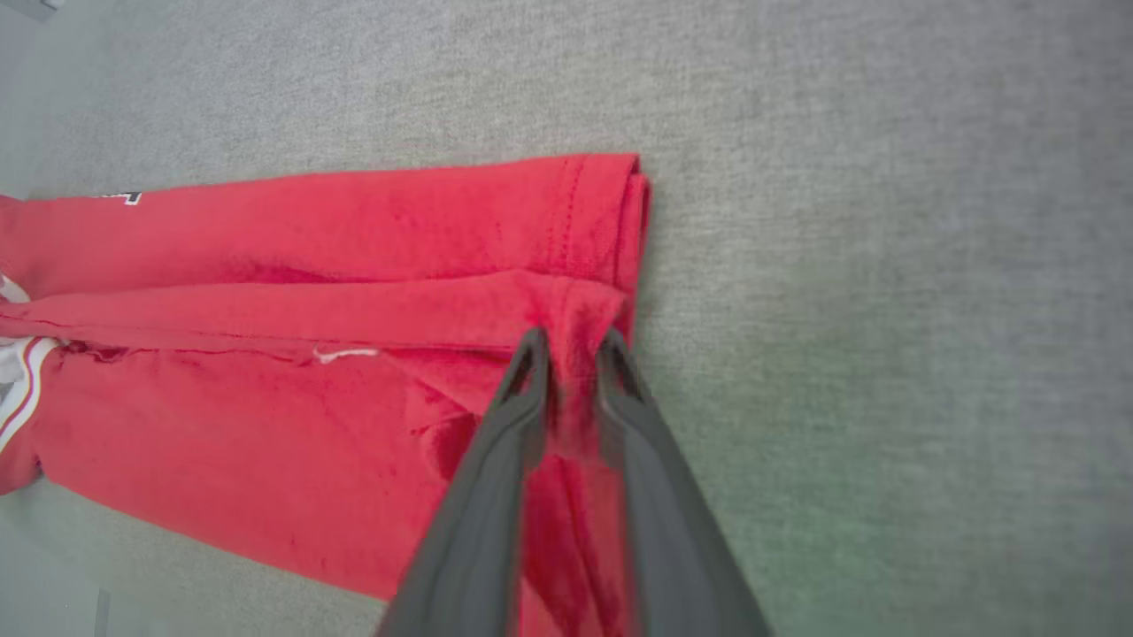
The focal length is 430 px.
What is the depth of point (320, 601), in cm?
15.0
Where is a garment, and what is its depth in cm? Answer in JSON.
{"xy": [269, 326], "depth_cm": 13.6}
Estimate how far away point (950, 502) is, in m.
0.089
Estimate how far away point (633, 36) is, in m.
0.123
